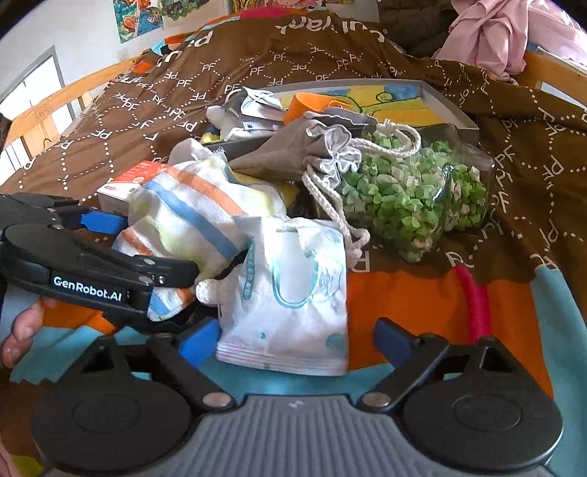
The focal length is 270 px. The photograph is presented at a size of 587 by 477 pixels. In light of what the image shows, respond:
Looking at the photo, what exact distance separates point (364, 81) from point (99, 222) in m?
0.50

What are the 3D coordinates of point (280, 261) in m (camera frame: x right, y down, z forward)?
(-0.009, 0.004, 0.154)

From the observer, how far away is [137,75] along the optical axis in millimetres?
646

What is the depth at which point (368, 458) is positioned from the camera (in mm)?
38

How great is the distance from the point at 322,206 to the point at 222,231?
69mm

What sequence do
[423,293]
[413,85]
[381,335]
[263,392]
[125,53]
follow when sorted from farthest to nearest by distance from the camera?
[125,53]
[413,85]
[423,293]
[263,392]
[381,335]

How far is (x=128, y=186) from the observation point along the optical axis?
0.753 feet

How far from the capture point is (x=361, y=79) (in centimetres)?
43.3

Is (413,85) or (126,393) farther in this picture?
(413,85)

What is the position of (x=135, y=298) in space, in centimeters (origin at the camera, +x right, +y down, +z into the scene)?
(-8.4, 2.2, 12.2)

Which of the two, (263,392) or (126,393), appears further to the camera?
(263,392)

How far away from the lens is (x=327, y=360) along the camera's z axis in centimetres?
14.9

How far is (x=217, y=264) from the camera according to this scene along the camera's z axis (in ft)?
0.57

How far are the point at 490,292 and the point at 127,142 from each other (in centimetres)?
51.0

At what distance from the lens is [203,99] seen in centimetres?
49.2

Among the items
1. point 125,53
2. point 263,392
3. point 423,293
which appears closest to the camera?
point 263,392

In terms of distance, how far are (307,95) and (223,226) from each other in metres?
0.23

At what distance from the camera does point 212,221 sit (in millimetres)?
178

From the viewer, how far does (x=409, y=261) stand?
8.08 inches

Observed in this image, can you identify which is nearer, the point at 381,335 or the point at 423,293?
the point at 381,335

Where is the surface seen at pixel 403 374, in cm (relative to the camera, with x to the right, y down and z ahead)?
(2.9, 3.3, 6.5)

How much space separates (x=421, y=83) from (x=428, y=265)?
1.394 ft

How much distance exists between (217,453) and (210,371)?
0.411ft
